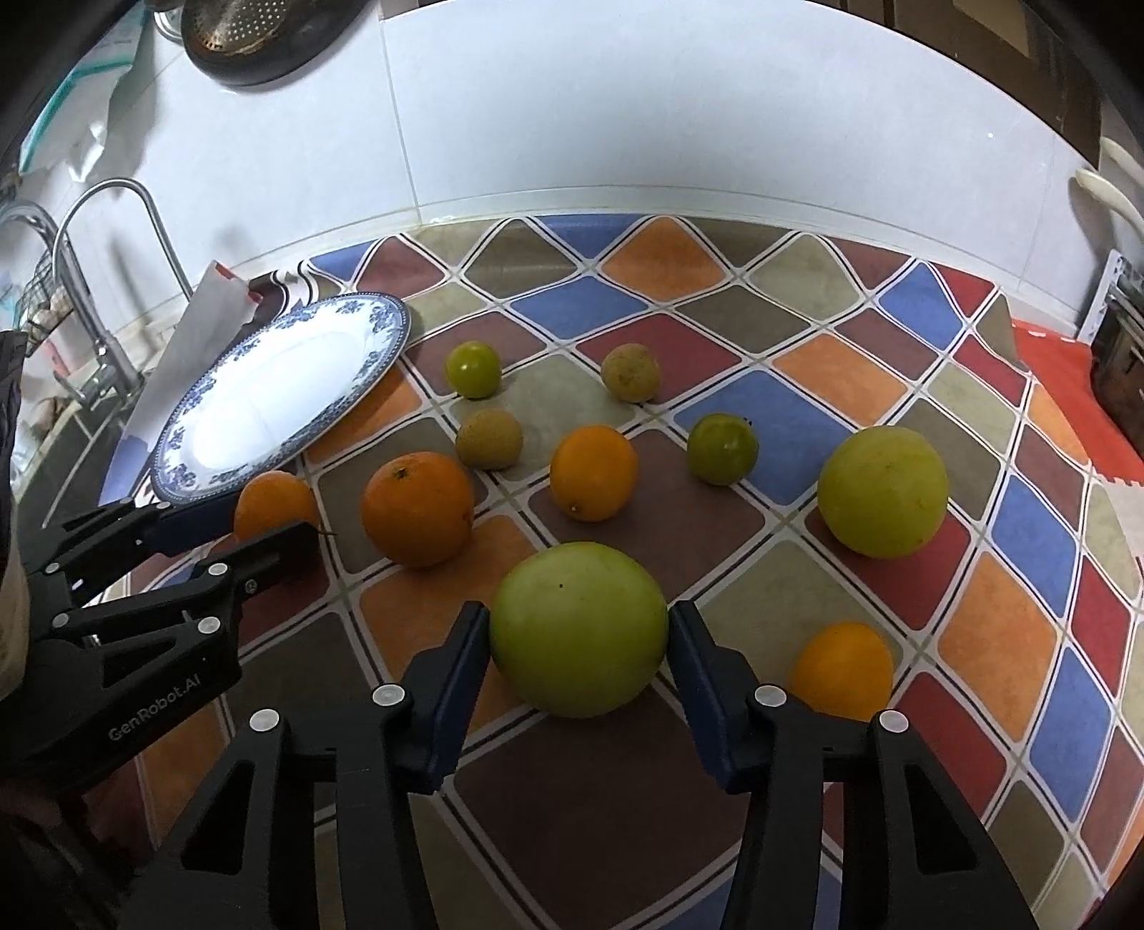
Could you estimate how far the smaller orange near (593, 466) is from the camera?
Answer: Close to 14.8 cm.
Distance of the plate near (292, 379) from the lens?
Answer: 24.7 cm or so.
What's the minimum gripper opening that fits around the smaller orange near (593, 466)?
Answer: 3.0 cm, roughly.
